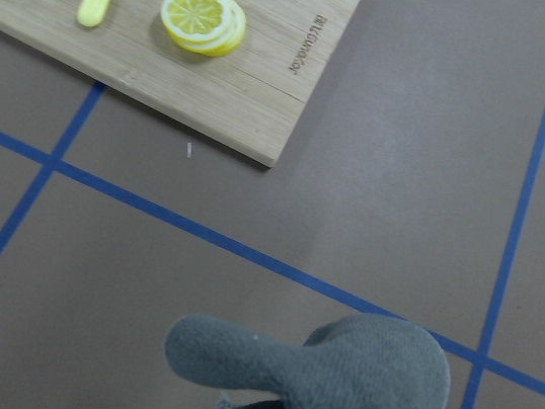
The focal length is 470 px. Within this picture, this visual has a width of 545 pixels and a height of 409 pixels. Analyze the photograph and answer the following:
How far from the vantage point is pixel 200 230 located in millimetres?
385

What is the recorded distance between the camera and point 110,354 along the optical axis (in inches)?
13.74

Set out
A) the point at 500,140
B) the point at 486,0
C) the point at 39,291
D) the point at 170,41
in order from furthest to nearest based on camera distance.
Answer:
the point at 486,0 → the point at 500,140 → the point at 170,41 → the point at 39,291

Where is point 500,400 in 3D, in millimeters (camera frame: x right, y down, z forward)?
(187, 161, 391)

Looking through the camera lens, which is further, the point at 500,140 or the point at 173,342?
the point at 500,140

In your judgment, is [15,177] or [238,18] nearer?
[15,177]

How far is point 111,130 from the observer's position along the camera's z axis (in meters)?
0.395

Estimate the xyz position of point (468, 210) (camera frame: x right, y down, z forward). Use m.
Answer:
(0.179, 0.005, 0.432)

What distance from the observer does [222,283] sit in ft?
1.236

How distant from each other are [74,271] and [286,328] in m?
0.172

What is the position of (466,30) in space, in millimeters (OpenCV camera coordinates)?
(201, -180, 487)

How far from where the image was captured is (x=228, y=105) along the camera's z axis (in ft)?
1.321

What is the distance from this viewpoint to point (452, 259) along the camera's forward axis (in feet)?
1.366

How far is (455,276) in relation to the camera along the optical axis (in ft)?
1.354

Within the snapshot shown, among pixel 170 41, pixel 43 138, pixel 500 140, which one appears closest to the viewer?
pixel 43 138

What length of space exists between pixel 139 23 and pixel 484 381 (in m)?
0.423

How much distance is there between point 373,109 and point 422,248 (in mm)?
136

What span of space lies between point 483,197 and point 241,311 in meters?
0.247

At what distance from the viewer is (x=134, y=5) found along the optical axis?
1.351 ft

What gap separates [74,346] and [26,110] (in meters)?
0.198

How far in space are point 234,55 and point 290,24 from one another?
6.3 cm

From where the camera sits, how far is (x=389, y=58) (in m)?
0.462
